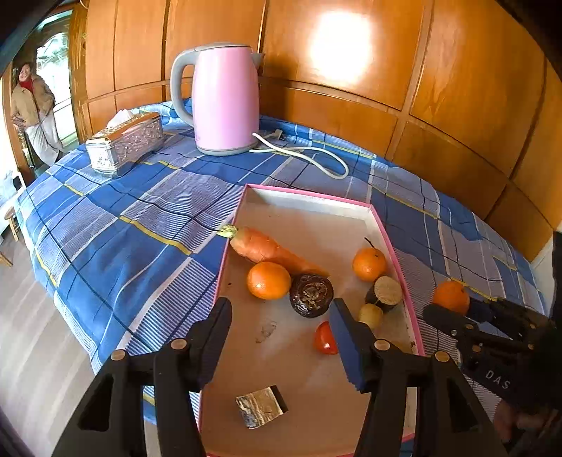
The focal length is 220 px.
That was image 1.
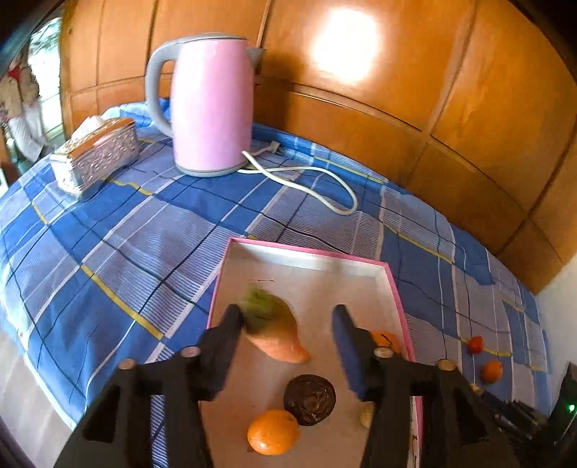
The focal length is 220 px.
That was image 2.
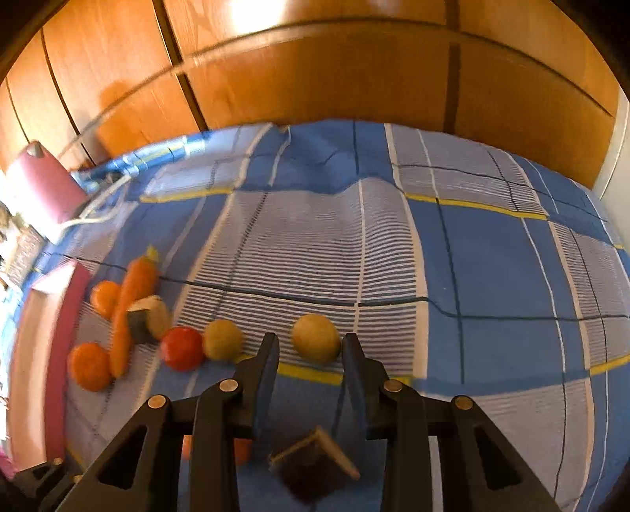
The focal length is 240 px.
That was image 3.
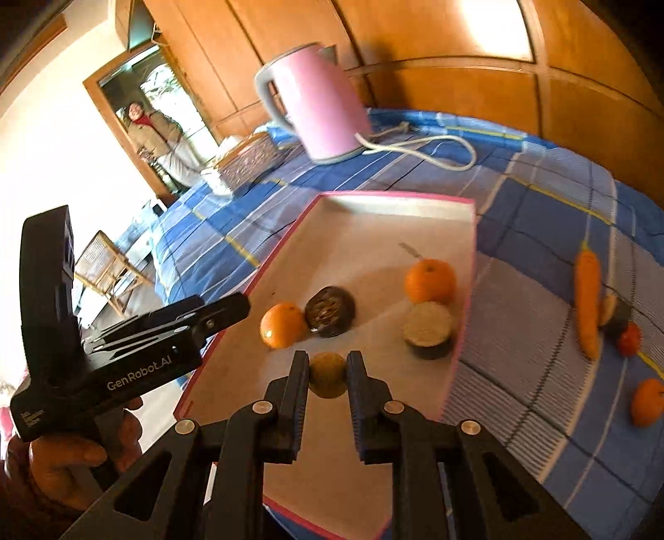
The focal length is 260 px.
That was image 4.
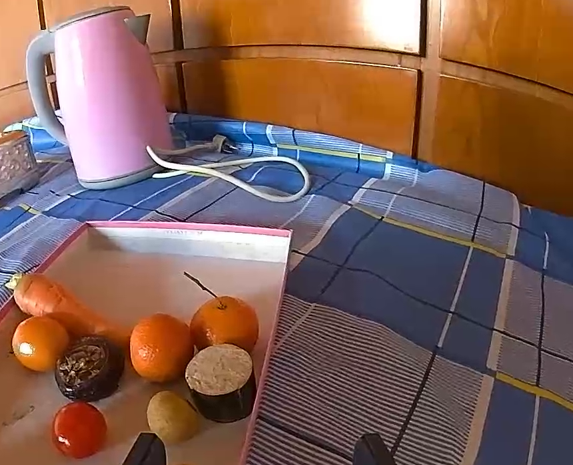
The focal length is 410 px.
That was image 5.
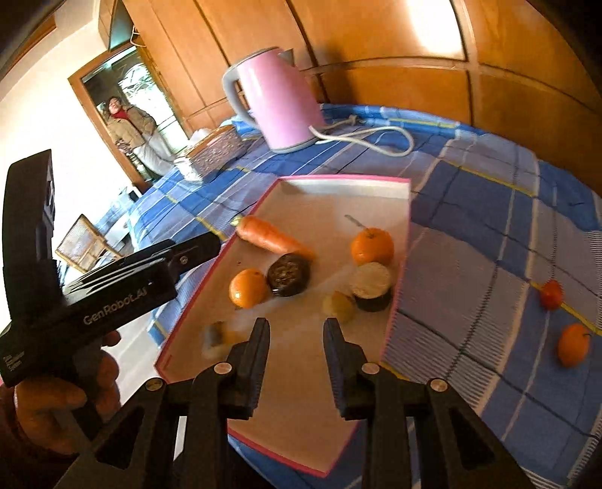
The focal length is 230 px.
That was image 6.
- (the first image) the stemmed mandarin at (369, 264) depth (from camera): 21.9 cm.
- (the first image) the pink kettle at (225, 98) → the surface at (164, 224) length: 26.6 cm.
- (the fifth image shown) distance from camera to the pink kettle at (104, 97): 46.4 cm.
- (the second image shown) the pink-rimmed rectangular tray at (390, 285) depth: 23.4 cm.
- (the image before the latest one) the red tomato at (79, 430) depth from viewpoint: 16.4 cm.
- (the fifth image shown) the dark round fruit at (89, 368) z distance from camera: 19.9 cm.
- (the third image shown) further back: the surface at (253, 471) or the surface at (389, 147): The surface at (389, 147).
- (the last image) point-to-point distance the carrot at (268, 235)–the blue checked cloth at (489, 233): 25.6 cm.
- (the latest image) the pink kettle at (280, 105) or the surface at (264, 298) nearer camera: The surface at (264, 298).
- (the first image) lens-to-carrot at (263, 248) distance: 20.3 cm.
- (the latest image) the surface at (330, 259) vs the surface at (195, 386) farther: The surface at (330, 259).
